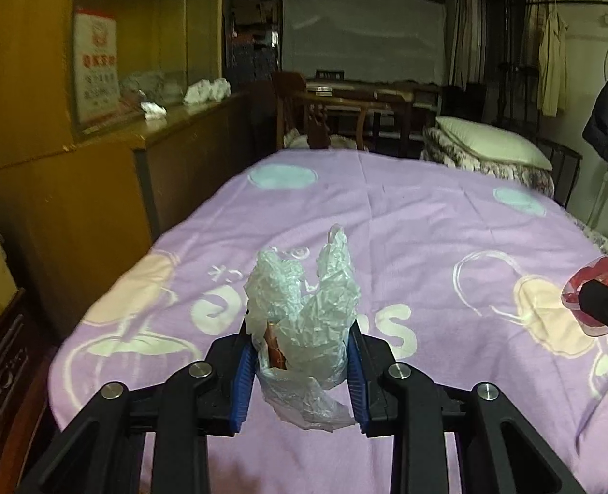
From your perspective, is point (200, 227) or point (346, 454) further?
point (200, 227)

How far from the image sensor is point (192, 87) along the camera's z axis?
84.6cm

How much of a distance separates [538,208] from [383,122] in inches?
101.64

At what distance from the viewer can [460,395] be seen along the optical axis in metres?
0.069

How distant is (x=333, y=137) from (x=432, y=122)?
229.6cm

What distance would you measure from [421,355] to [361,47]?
3443 millimetres

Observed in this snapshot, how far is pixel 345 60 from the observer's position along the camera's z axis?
2.833 metres

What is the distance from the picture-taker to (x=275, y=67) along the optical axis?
298.3 centimetres

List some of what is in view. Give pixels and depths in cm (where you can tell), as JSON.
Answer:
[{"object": "crumpled white plastic bag", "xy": [305, 312], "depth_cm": 9.9}, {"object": "wooden glass-fronted cabinet", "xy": [58, 56]}, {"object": "bed", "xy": [421, 249], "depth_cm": 42.4}]

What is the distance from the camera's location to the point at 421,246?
0.433m

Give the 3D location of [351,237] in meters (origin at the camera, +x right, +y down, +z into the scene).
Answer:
(0.072, -0.015, 0.450)

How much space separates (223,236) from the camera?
43.7 cm

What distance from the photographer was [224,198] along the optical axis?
1.886ft

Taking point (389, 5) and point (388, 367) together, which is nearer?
point (388, 367)

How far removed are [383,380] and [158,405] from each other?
63 millimetres

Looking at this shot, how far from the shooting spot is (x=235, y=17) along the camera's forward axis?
2.668 meters

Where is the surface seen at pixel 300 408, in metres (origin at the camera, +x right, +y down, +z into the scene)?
(-0.001, 0.060, 0.099)
